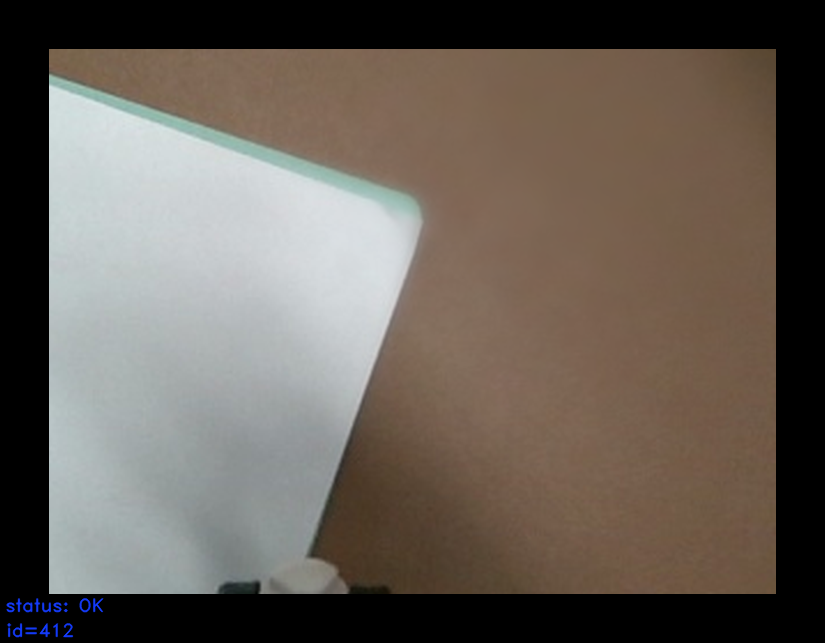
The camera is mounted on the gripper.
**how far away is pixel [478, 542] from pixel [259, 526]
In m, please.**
Estimated: 0.086 m.

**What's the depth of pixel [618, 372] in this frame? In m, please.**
It's 0.357 m away.

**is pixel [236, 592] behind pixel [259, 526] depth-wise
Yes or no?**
no

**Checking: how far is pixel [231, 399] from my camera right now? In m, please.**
0.343 m or so.

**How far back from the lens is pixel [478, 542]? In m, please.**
0.353 m from the camera.

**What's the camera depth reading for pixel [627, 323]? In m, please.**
Somewhere near 0.357 m.

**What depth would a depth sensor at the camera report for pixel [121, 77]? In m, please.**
That's 0.340 m.

